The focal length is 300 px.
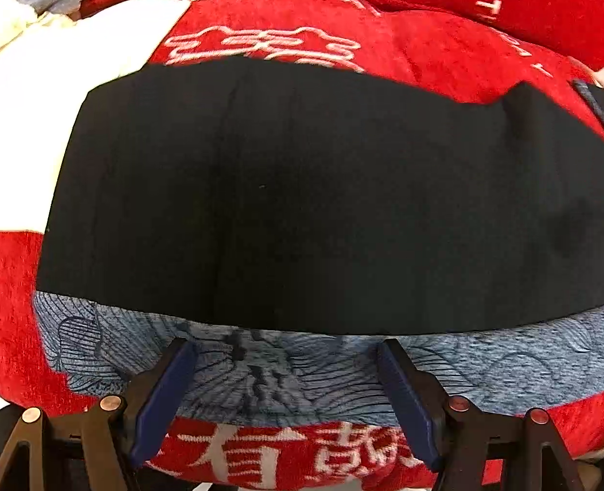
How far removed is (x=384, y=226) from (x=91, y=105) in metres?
0.172

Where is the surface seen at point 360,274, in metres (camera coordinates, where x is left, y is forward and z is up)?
(-0.024, 0.122, -0.012)

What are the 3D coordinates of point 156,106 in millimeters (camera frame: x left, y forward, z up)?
(72, 126, 71)

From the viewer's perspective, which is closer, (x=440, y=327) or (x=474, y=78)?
(x=440, y=327)

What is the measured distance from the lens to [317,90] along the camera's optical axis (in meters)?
0.139

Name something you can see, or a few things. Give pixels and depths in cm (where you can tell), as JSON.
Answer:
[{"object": "red cover", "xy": [478, 44], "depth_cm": 24.3}, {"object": "blue-grey patterned side band", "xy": [283, 370]}]

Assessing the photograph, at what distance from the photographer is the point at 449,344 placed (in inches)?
4.50

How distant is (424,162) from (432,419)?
11.8cm

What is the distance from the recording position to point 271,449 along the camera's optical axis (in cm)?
13.2

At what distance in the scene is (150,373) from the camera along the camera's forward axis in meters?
0.080

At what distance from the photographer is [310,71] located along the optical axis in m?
0.142

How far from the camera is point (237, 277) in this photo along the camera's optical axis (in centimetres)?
11.6

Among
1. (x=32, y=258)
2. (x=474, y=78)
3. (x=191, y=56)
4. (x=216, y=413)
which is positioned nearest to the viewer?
(x=216, y=413)

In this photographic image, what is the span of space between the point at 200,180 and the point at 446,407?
124 millimetres

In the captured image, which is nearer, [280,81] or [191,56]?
[280,81]

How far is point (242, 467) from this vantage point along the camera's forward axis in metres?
0.132

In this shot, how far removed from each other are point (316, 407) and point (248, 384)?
29 millimetres

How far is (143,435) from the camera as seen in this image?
59 millimetres
